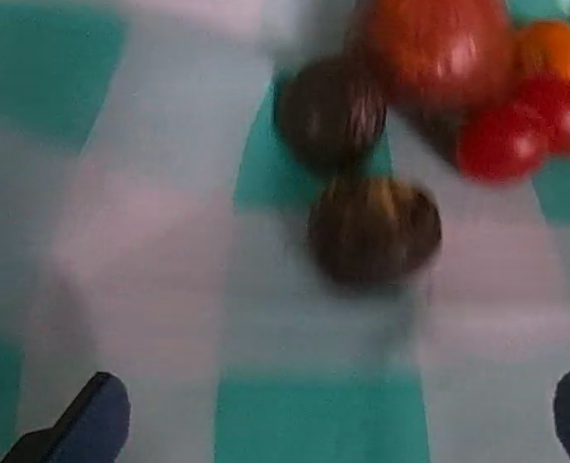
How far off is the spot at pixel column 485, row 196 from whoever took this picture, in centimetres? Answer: 18.1 cm
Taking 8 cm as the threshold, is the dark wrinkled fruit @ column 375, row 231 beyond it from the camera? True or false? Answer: True
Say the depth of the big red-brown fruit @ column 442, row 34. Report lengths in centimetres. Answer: 15.5 cm
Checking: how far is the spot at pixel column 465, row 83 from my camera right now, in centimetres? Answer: 16.3 cm
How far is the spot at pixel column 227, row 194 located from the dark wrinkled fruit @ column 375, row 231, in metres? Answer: 0.056 m
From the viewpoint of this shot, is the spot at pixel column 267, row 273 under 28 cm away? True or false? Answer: True
